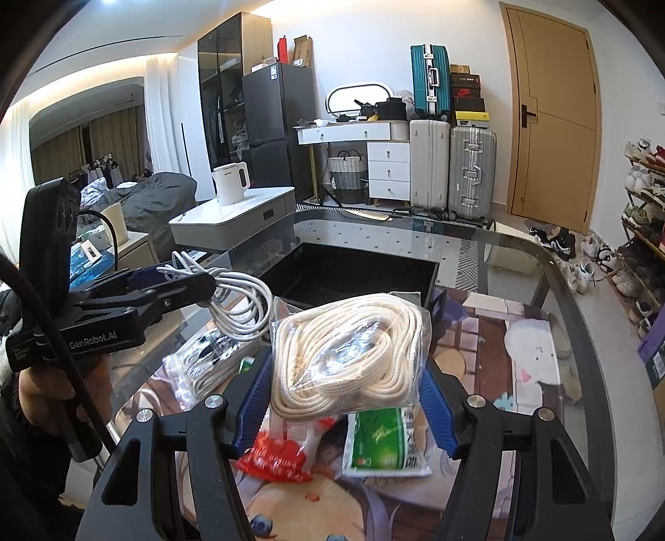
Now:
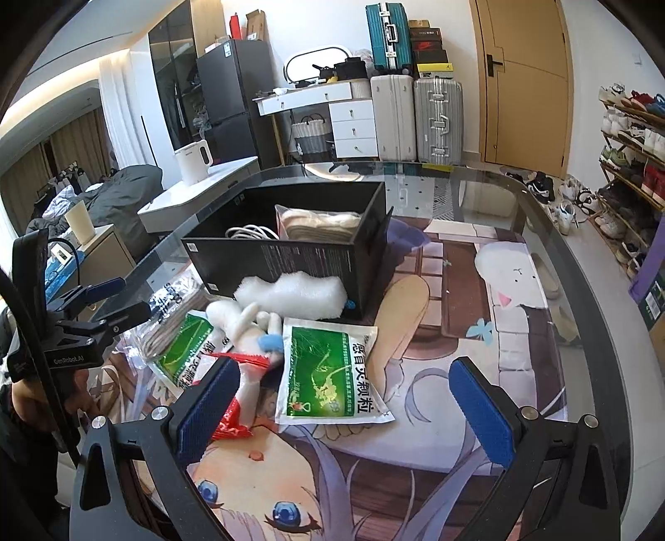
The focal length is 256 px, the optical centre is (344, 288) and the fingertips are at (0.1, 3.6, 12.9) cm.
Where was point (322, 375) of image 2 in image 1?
[380, 437]
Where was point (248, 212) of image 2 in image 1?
[301, 264]
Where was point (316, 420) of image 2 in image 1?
[373, 473]
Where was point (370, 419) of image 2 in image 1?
[413, 473]
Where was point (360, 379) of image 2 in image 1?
[410, 441]
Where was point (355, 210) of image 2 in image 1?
[414, 291]
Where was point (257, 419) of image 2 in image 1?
[315, 467]
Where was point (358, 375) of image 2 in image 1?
[408, 438]
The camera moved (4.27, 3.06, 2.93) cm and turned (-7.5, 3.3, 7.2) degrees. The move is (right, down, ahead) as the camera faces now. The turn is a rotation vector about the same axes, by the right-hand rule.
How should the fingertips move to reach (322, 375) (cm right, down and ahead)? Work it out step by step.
Match in image 1: (380, 437)
Lens distortion: too large to triangulate
Estimated depth ≈ 15.0 cm
Right of the camera ≈ -1.4 cm
Down from the camera ≈ 5.3 cm
Offset = (right, down, depth) − fingertips = (-1.4, 5.3, 15.0) − (0.1, 3.6, 12.9) = (-1.5, 1.7, 2.1) cm
Would closing now pinch that exact spot? no
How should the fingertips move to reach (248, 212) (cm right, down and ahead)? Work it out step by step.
Match in image 1: (301, 264)
Lens distortion: too large to triangulate
Estimated depth ≈ 29.6 cm
Right of the camera ≈ -12.2 cm
Down from the camera ≈ -9.5 cm
Offset = (right, down, depth) − fingertips = (-12.2, -9.5, 29.6) − (0.1, 3.6, 12.9) = (-12.3, -13.1, 16.7) cm
Would closing now pinch that exact spot? no
